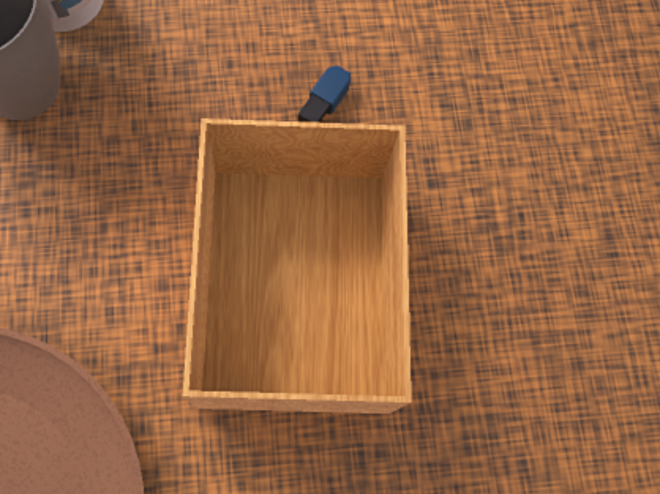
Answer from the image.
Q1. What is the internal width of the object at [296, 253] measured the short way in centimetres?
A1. 10.5

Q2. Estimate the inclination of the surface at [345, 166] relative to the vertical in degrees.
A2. 0

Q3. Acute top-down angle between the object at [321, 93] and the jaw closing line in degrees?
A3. 58

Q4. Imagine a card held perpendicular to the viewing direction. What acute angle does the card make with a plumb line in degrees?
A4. 72

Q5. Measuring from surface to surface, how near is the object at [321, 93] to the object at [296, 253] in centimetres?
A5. 2.8

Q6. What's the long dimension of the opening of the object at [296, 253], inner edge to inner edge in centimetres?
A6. 14.2

